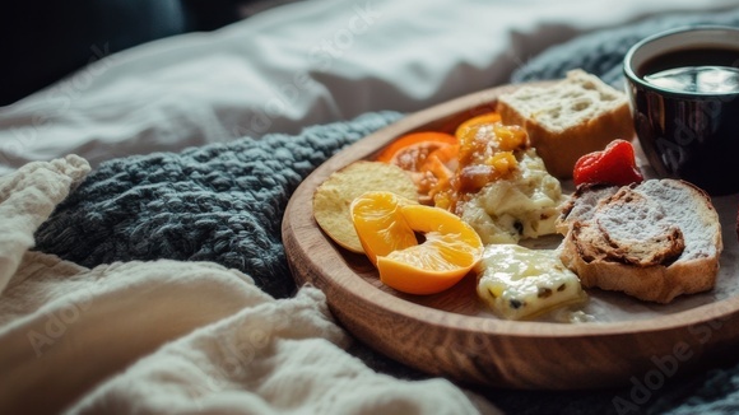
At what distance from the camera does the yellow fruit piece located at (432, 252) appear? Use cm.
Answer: 81.2 centimeters
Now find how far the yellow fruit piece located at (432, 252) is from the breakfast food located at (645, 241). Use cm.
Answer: 11.3 centimeters
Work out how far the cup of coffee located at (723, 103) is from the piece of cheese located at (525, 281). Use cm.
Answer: 15.2 centimeters
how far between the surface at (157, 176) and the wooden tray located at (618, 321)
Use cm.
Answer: 28.7 centimeters
